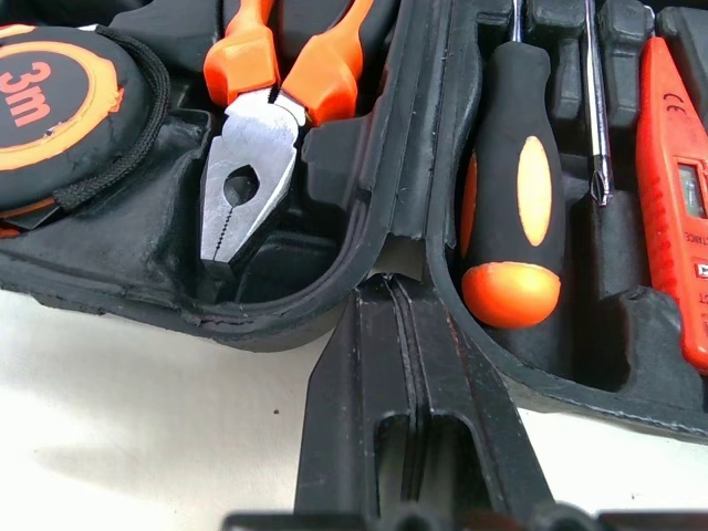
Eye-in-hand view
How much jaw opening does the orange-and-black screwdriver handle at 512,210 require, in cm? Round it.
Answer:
The span of the orange-and-black screwdriver handle at 512,210 from edge to edge is 2 cm.
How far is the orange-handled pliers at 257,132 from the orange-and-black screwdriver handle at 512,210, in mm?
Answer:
From the orange-handled pliers at 257,132 to the orange-and-black screwdriver handle at 512,210 it is 66 mm.
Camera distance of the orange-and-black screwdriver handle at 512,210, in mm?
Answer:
The range from the camera to the orange-and-black screwdriver handle at 512,210 is 105 mm.
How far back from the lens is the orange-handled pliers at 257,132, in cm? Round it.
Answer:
The distance from the camera to the orange-handled pliers at 257,132 is 11 cm.
